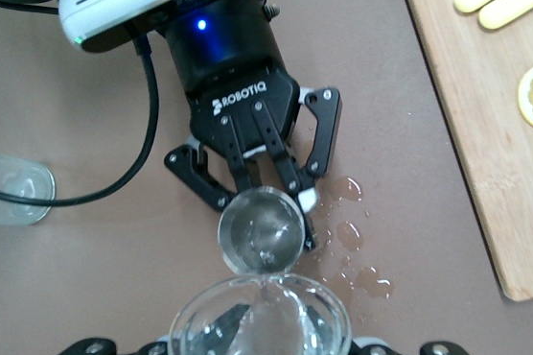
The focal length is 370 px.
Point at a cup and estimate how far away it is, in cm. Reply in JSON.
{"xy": [260, 343], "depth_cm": 12.1}
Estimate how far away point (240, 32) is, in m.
0.21
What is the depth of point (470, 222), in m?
0.32
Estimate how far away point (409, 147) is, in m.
0.33
